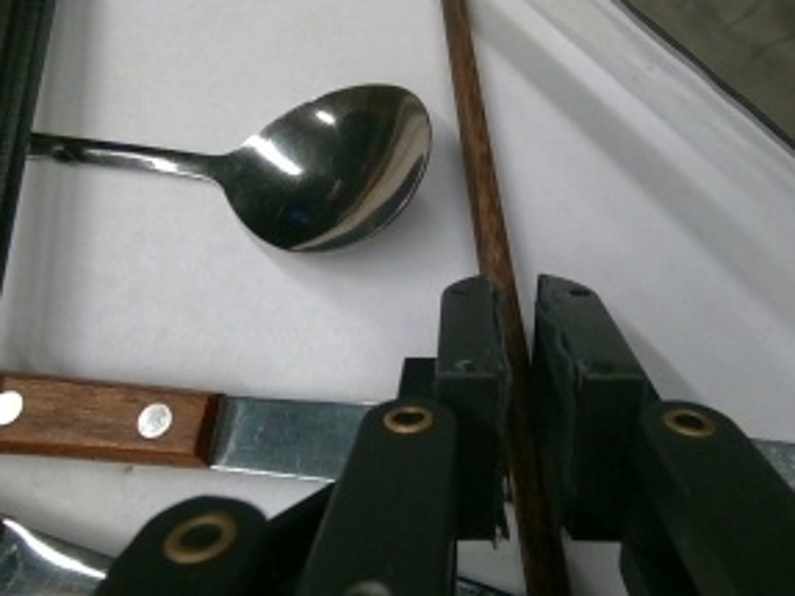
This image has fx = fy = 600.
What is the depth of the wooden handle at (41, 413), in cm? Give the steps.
Physical span ≈ 1.3 cm
Edges: (39, 453), (44, 379)
Apparent span = √((44 − 39)² + (453 − 379)²) = 74 px
Depth = focal length × physical span ÷ apparent span = 600 × 1.3 ÷ 74 = 10.5 cm
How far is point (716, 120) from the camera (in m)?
0.130
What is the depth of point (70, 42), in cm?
14.9
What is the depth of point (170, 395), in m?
0.105
